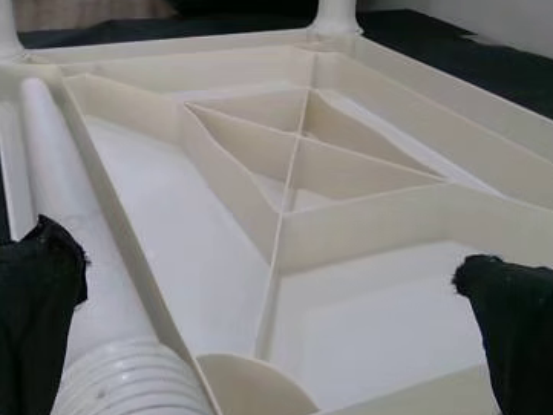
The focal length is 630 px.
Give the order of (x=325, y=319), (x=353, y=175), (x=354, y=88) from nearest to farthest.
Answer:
(x=325, y=319) → (x=353, y=175) → (x=354, y=88)

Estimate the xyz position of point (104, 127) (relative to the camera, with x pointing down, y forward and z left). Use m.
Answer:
(-0.053, 0.405, 0.115)

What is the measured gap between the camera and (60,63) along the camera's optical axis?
18.64 inches

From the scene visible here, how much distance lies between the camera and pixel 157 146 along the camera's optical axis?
0.386 metres

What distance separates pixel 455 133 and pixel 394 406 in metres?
0.263

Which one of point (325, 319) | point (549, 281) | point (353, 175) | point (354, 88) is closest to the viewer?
point (549, 281)

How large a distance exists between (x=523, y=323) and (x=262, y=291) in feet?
0.594

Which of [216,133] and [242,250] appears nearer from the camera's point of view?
[242,250]

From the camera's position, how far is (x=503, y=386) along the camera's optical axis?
93mm

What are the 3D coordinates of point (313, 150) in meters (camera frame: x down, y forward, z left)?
(-0.032, 0.349, -0.019)

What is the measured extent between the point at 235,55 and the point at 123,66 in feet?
0.307

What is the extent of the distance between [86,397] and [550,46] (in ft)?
2.021

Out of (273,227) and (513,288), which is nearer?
(513,288)

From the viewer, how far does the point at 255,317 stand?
248 millimetres

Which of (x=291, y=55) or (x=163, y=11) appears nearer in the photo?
(x=291, y=55)

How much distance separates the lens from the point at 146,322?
0.193 meters

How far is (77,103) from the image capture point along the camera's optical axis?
0.426m

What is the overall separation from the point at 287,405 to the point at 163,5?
0.758 m

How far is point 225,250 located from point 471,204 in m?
0.122

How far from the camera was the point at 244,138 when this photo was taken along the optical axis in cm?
37.0

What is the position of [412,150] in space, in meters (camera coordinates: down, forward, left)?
(-0.036, 0.403, -0.085)

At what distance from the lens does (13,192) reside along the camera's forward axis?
0.925 ft

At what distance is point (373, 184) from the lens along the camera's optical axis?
13.20 inches
